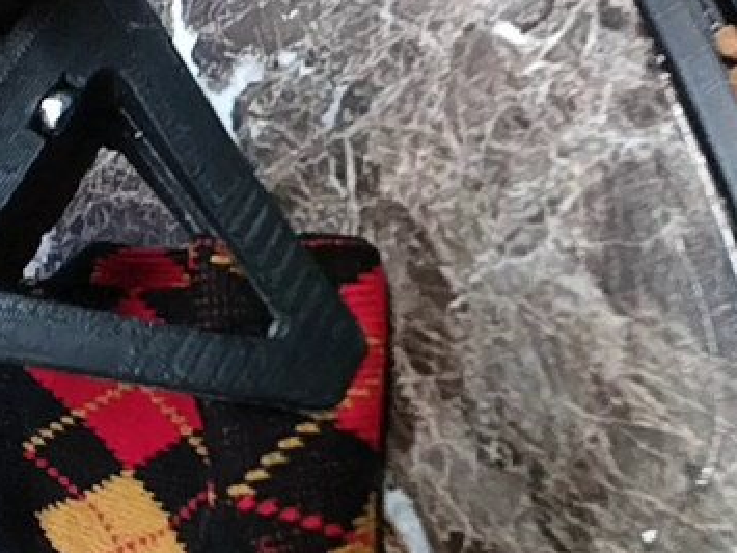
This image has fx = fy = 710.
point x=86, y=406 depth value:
15.7 centimeters.
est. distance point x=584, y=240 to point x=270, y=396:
6.2 centimeters.
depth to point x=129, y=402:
15.3 centimeters.
